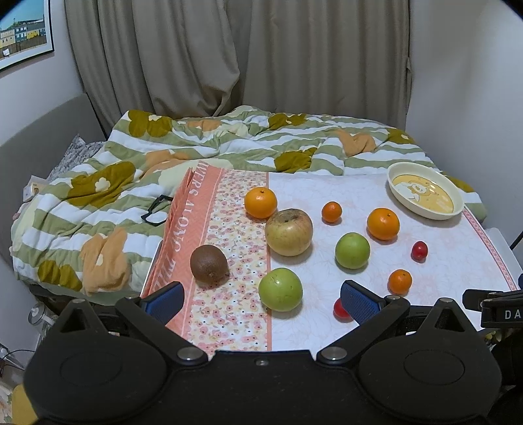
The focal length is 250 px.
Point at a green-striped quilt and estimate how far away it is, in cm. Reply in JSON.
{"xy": [82, 239], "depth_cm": 69.1}
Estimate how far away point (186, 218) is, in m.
0.45
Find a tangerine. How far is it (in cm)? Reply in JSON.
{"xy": [260, 201], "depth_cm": 41.8}
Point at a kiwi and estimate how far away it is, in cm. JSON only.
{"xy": [209, 267], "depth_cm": 32.6}
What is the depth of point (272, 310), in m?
0.31
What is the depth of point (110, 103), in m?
1.27
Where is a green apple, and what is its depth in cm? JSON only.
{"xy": [280, 289], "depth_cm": 28.3}
